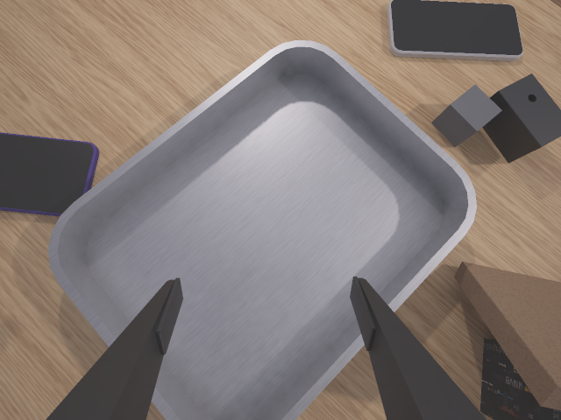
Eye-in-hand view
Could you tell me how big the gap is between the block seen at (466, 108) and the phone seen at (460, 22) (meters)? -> 0.05
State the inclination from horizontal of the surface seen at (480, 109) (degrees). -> 0
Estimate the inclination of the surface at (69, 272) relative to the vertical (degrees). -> 1
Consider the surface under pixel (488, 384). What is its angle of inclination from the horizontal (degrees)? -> 90
